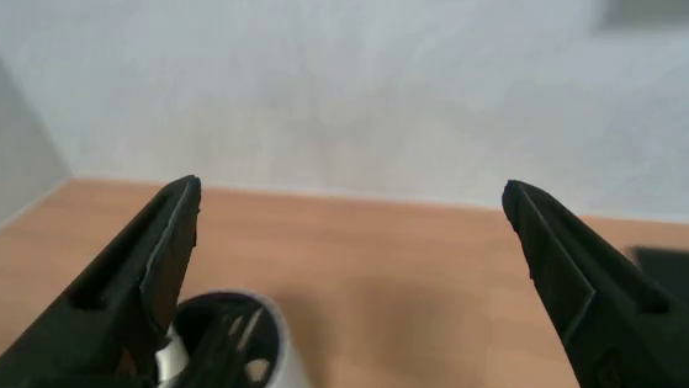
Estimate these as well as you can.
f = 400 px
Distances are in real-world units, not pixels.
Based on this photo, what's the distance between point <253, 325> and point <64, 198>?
0.996 meters
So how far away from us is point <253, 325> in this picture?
0.367 meters
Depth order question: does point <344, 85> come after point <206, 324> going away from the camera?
yep
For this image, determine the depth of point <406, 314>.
0.593 meters
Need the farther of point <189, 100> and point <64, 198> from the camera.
point <64, 198>
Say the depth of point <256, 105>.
0.753 meters
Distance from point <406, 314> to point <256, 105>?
0.459 meters
